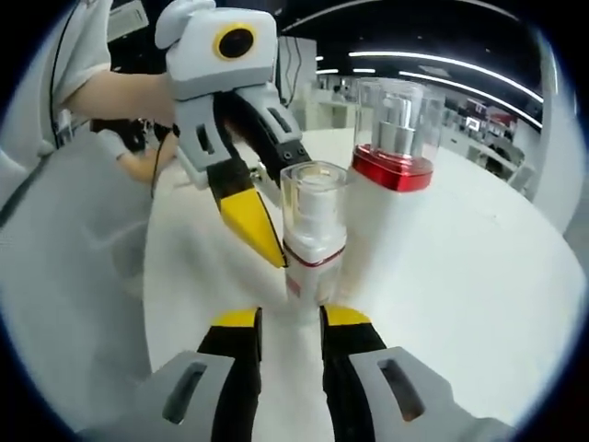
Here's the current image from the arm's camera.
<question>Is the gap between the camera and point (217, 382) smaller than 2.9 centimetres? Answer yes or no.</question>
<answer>no</answer>
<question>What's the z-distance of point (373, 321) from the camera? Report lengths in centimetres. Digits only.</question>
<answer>14.4</answer>
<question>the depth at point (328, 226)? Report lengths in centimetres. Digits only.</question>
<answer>9.3</answer>
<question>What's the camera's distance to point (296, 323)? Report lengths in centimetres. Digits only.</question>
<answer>14.9</answer>
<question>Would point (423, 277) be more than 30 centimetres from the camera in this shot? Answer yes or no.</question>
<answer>no</answer>
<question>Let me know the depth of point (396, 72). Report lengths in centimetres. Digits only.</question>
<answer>364.5</answer>
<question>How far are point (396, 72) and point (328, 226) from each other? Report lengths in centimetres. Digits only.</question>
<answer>621.3</answer>
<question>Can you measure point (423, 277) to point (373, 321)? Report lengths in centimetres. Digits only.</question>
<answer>8.5</answer>
